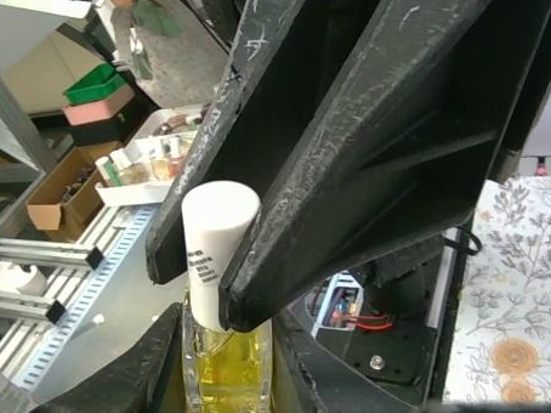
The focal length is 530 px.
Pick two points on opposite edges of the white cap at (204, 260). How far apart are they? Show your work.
Physical span ≈ 3.0 cm
Edges: (191, 310), (227, 181)
Apparent span = √((227 − 191)² + (310 − 181)²) = 134 px
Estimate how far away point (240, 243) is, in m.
0.103
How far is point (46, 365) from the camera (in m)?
0.700
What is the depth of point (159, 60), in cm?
96.0
